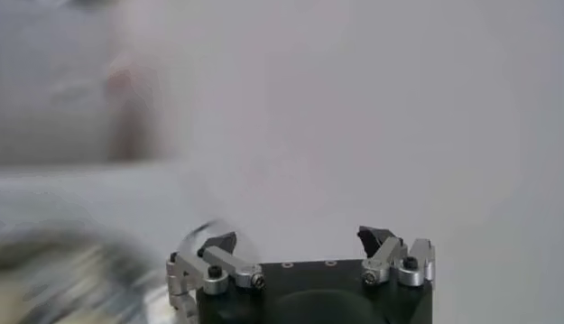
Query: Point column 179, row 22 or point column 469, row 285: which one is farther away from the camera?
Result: Point column 179, row 22, by depth.
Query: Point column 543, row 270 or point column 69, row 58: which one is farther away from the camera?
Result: Point column 69, row 58, by depth.
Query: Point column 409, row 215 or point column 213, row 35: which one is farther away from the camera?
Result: Point column 213, row 35, by depth.
